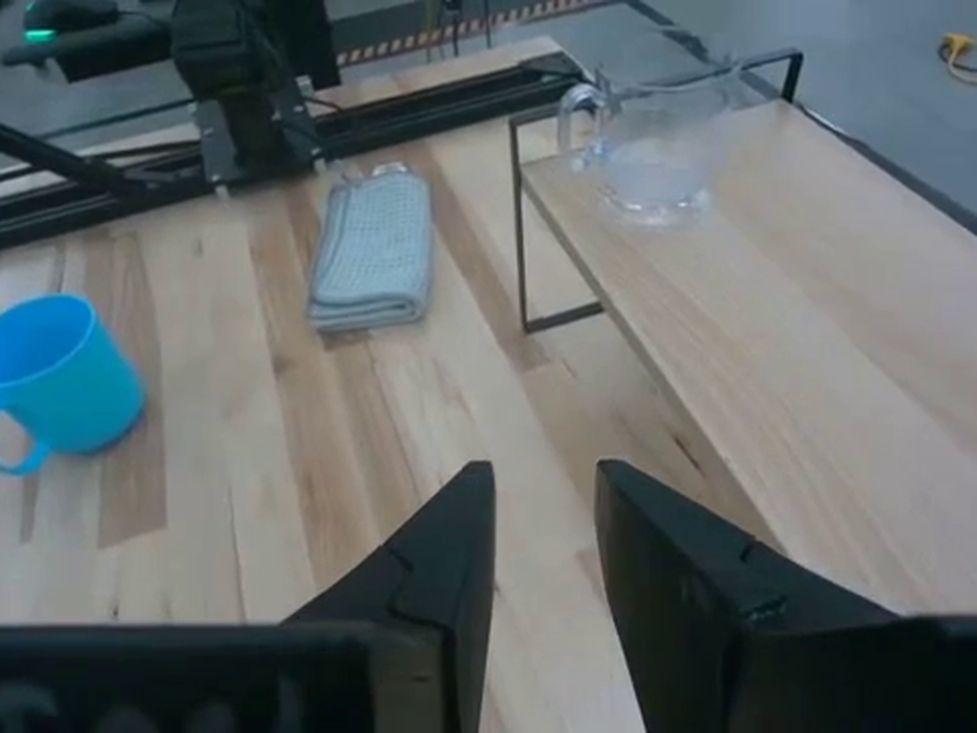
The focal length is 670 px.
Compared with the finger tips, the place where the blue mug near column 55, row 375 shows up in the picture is higher.
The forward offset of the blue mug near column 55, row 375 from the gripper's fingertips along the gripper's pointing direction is 301 mm.
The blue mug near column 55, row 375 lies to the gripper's left.
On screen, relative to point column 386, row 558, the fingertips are higher.
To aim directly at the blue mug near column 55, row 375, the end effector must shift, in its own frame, down.
